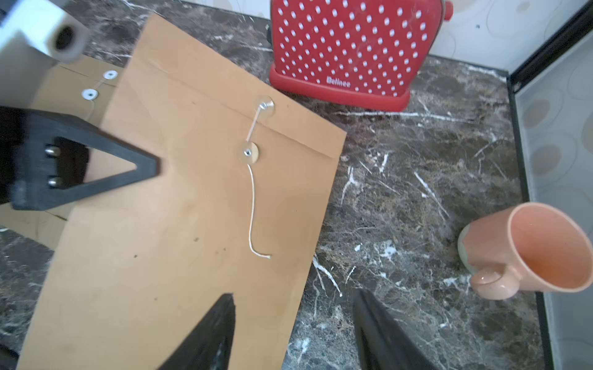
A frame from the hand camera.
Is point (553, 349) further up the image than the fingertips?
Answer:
No
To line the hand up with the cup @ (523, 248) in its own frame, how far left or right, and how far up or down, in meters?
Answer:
Right 0.293 m, then down 0.101 m
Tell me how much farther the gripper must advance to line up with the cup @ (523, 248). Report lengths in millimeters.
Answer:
144 mm
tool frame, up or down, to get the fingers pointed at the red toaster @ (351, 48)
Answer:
Up
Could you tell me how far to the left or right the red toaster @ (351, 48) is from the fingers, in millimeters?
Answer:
Right 83 mm
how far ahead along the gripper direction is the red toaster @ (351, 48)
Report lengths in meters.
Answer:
0.313 m
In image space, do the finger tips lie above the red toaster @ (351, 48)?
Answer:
No
